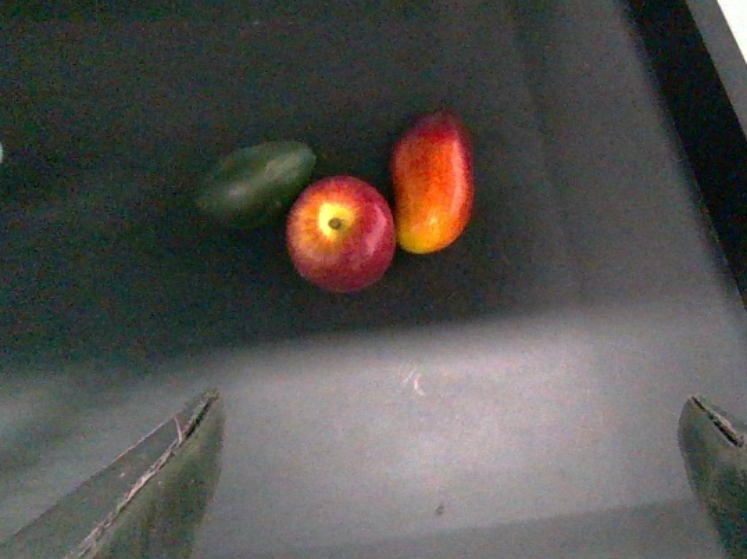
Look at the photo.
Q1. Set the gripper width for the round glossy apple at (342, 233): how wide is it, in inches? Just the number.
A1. 2.8

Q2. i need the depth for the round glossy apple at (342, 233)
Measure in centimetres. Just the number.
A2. 36.3

